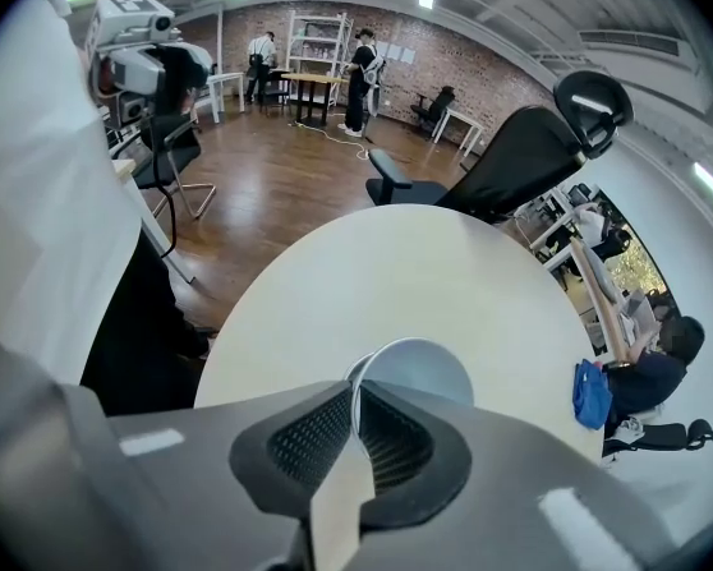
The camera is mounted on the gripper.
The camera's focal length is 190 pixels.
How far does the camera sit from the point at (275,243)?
4.0 ft
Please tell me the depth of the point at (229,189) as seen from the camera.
4.6 ft
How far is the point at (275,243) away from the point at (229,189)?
2.7 ft
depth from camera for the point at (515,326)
1.1 ft
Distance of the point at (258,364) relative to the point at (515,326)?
1.5 ft
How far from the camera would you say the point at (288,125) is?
7.6 ft
